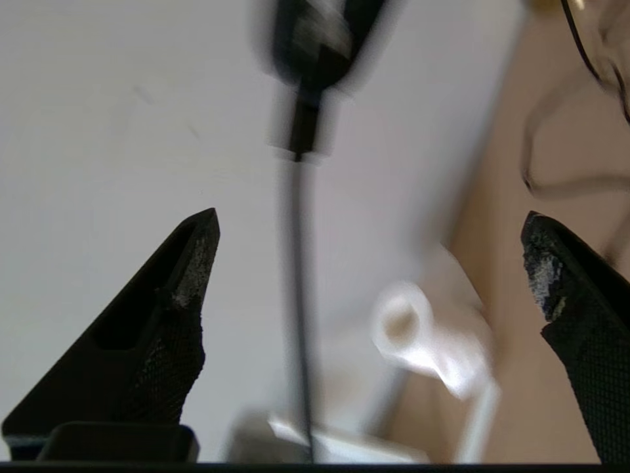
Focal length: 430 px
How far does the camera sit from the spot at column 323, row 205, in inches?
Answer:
approx. 17.4 inches
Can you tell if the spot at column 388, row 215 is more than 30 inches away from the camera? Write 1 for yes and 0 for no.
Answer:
0
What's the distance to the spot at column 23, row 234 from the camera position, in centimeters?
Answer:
approx. 32.1 centimeters
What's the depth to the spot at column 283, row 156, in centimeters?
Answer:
approx. 41.7 centimeters
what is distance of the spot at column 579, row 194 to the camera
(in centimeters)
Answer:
approx. 42.2 centimeters
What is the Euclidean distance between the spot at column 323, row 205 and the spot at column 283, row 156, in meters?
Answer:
approx. 0.066 meters
